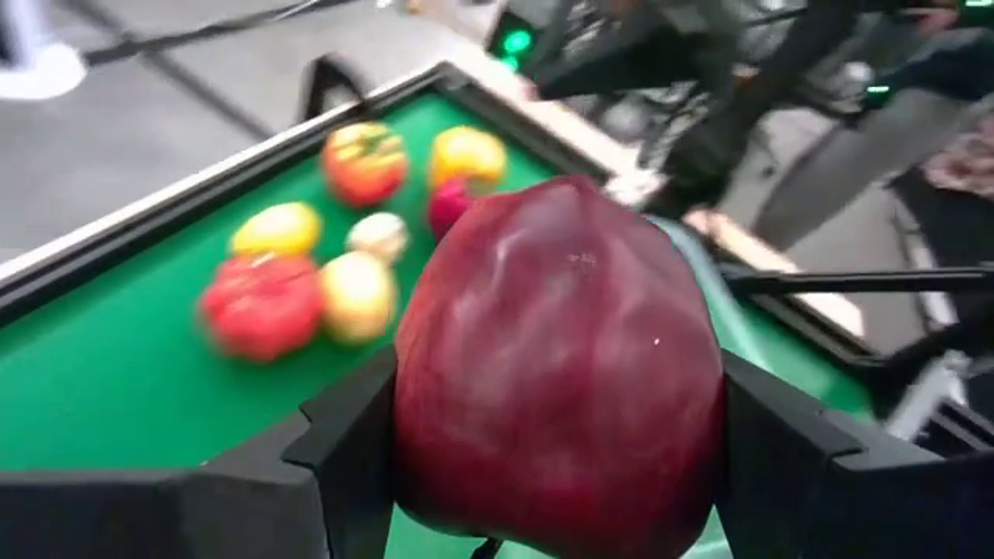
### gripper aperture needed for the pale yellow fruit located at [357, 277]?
About 5.7cm

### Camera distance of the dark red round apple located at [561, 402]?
About 7.6cm

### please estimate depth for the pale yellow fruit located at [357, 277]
About 39.4cm

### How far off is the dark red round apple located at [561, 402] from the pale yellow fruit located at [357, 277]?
About 34.0cm

